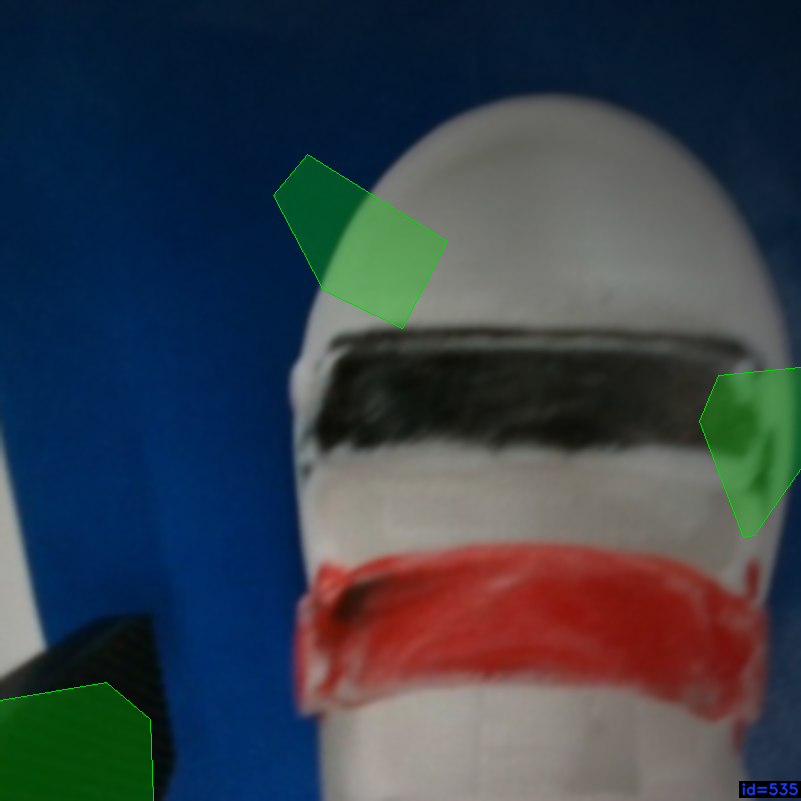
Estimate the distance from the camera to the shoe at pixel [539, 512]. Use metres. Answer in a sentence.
It's about 0.11 meters away.
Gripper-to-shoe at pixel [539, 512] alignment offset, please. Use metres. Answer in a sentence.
You'd go 0.01 meters left and 0.02 meters up.
